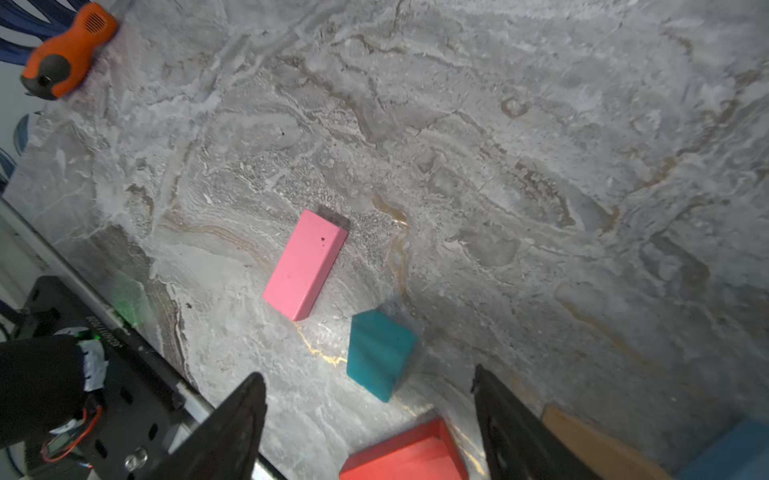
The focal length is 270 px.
### From this photo, how wide is the teal block at (383, 342)? I need it in cm. Return JSON.
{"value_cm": 3.1}

